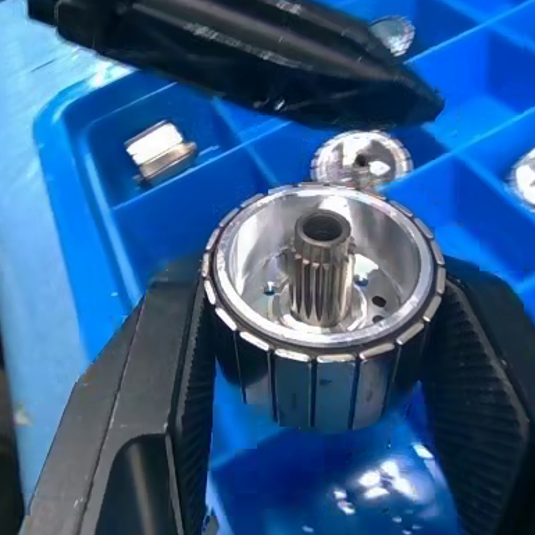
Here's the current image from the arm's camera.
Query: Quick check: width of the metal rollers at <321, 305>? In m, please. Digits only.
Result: 0.034
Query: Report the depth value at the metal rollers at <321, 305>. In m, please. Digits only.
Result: 0.082
